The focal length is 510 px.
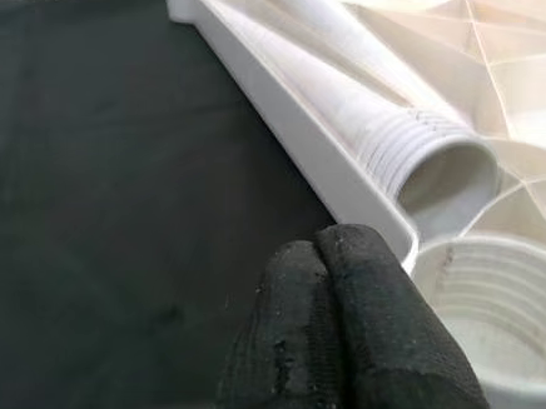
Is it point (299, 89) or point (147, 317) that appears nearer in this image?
point (147, 317)

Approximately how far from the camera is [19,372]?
169 mm

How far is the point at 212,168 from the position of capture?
274 mm

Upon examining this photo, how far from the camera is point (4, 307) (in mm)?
193

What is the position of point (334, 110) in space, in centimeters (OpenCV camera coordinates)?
(3.0, -4.5, 24.4)

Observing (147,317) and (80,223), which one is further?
(80,223)

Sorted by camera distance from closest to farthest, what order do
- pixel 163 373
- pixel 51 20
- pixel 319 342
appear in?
pixel 319 342
pixel 163 373
pixel 51 20

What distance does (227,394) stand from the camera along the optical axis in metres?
0.061

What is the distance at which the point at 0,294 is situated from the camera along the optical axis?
197 mm

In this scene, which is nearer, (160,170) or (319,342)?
(319,342)

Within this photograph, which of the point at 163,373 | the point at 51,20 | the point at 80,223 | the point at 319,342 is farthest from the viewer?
the point at 51,20

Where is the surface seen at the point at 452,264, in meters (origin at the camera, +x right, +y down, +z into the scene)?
(0.059, 0.020, 0.166)

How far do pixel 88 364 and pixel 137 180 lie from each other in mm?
118

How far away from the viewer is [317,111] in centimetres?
25.6

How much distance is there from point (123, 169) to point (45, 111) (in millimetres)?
102

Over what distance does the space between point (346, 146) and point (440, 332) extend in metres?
0.159

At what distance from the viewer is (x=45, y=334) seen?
182 mm

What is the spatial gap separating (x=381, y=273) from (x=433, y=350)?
0.049 feet

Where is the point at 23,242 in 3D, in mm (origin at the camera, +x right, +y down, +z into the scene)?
(-109, 16, 225)

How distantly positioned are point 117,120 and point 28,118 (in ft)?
0.199

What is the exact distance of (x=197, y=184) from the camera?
0.263 m

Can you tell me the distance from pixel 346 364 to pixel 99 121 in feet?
0.977

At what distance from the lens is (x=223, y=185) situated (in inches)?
10.24
